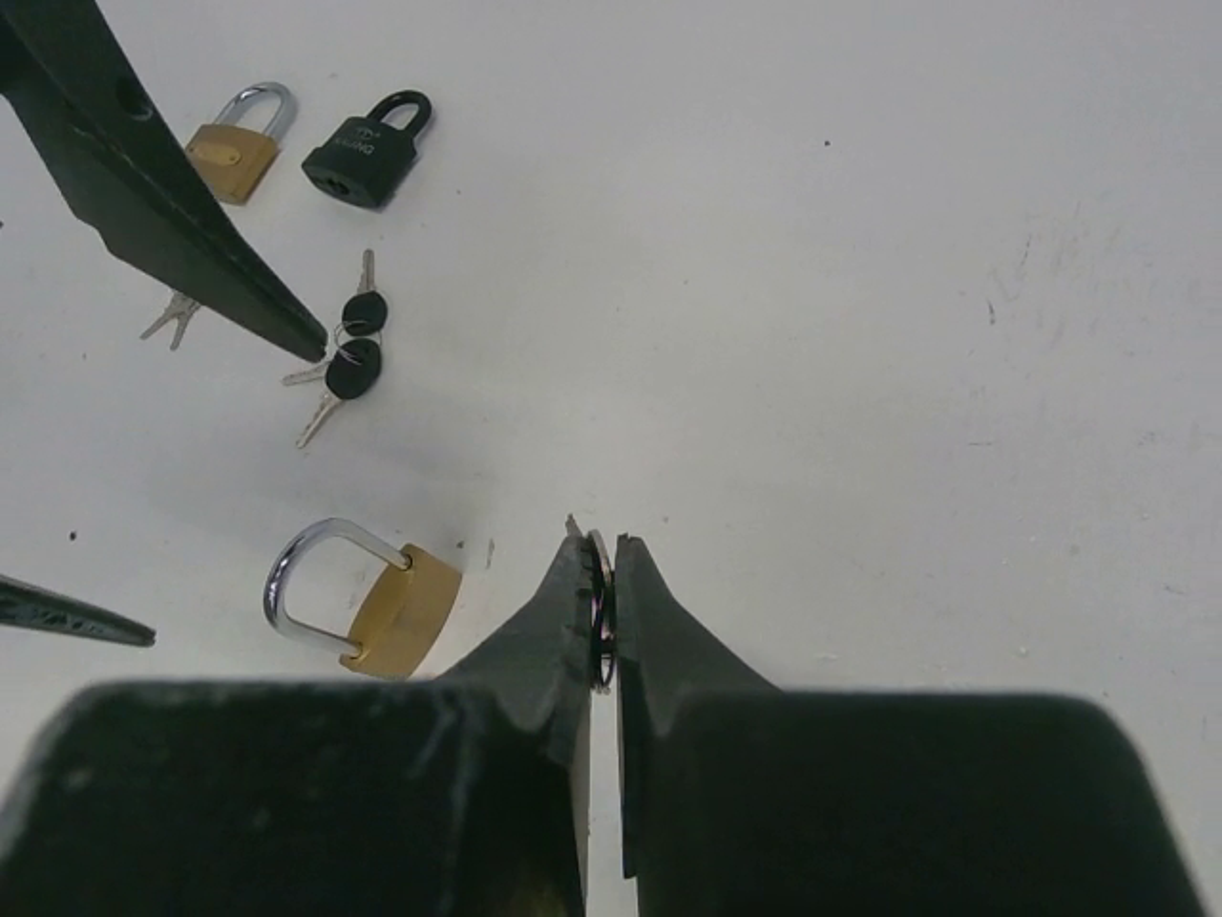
The black padlock length? No need to be exact.
=> 89 mm
Would the black padlock make it through a 40 mm-wide passage?
=> no
Quick one: depth of the key seen at column 354, row 371? No need to be exact.
=> 404 mm
